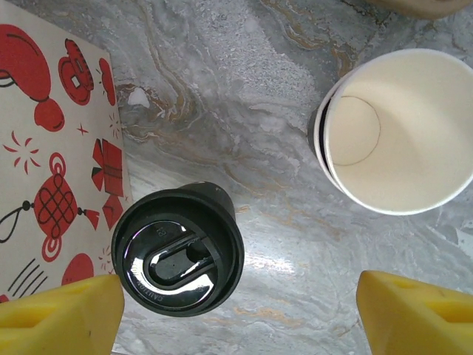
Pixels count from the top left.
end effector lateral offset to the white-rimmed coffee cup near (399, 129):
right: 13 cm
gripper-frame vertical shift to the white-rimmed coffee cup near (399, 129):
up: 1 cm
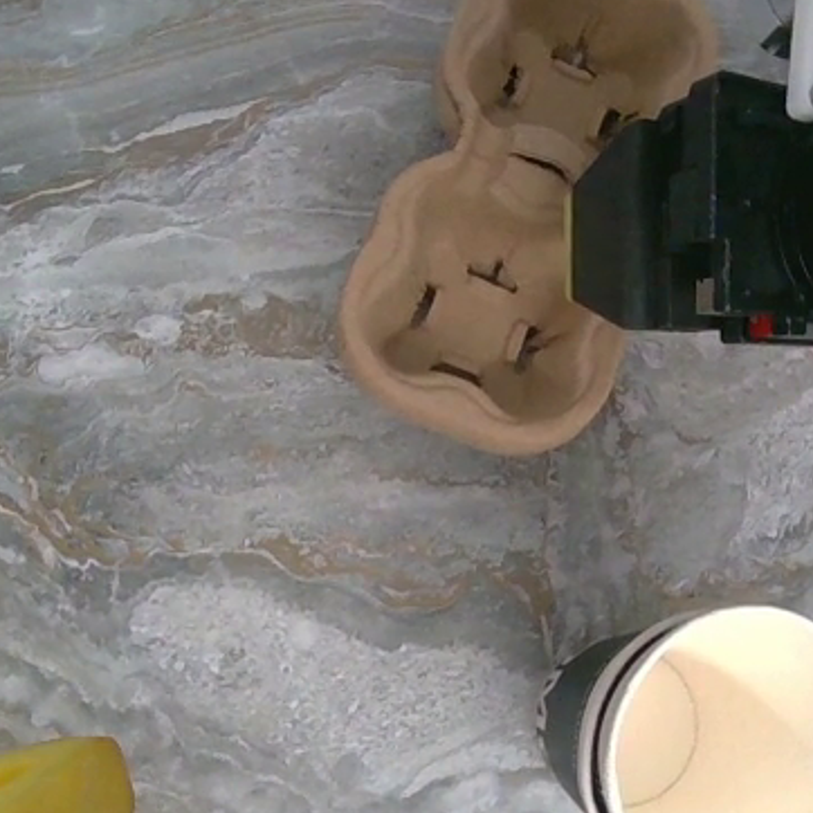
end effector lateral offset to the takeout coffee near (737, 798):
right: 8 cm
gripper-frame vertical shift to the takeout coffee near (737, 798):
down: 17 cm
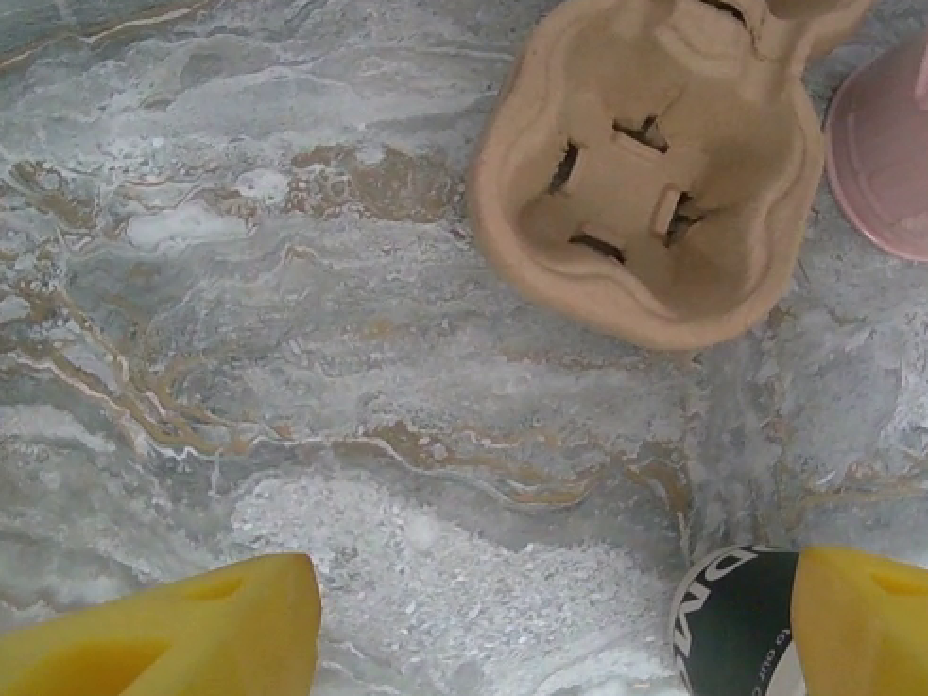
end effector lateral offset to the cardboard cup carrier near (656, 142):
right: 4 cm
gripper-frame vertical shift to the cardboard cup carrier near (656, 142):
up: 1 cm
